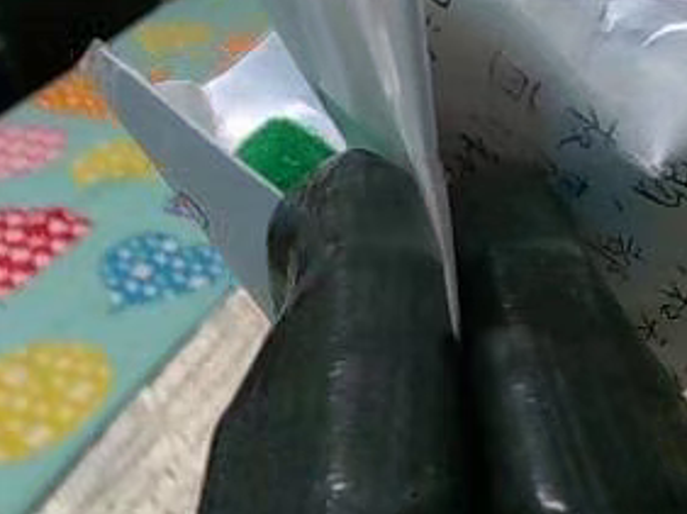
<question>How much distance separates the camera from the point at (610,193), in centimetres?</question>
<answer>approx. 9.3 cm</answer>
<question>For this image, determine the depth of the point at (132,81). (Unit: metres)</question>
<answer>approx. 0.122 m</answer>
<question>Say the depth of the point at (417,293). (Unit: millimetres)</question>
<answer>approx. 69 mm</answer>
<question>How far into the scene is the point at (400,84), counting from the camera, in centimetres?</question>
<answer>approx. 8.2 cm</answer>
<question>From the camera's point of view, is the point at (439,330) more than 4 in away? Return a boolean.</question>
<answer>false</answer>
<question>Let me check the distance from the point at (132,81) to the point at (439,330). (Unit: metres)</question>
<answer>approx. 0.069 m</answer>
